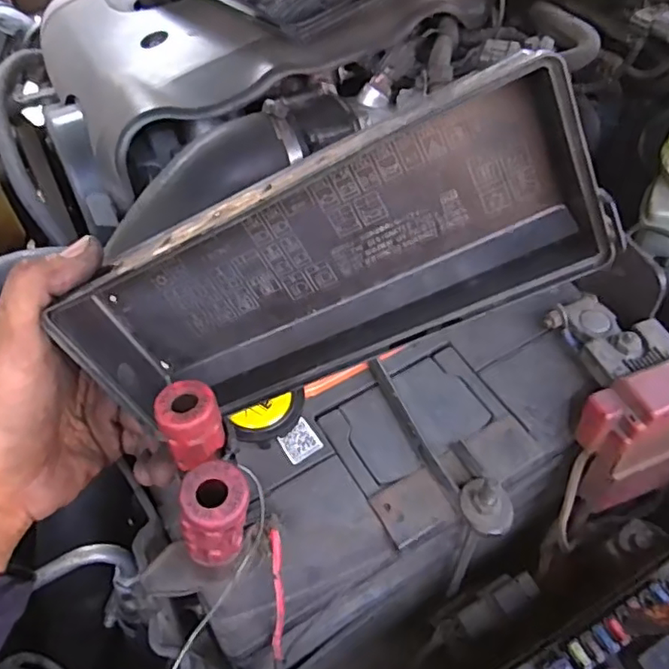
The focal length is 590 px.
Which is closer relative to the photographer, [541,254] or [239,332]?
[541,254]

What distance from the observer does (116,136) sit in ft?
1.64

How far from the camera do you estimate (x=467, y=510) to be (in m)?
0.30

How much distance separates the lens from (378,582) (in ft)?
1.14

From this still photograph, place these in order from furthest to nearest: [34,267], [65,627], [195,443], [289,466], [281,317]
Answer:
[65,627]
[289,466]
[281,317]
[34,267]
[195,443]

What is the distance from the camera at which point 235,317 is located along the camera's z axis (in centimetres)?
29.6

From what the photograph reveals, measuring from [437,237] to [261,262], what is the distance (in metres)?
0.08

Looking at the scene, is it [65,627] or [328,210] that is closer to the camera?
[328,210]

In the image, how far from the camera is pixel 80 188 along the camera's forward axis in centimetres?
55.2

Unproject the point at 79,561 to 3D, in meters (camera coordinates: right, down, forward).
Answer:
(-0.177, 0.157, 0.409)

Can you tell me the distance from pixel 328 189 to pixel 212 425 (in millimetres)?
113

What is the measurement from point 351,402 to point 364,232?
124 millimetres

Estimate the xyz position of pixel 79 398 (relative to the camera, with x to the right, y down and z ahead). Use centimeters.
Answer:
(-13.1, 3.3, 30.3)

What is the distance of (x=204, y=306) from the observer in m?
0.29

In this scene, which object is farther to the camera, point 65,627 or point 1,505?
point 65,627

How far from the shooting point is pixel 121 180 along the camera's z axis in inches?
20.05

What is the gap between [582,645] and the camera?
0.30 meters

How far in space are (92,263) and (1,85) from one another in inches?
21.02

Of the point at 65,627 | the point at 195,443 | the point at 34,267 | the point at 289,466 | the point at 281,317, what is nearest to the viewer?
the point at 195,443

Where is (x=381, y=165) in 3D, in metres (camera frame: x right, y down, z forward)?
(0.020, -0.071, 0.250)

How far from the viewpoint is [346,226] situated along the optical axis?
267 millimetres

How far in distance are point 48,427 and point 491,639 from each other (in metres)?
0.30

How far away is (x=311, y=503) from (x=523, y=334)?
0.568 ft
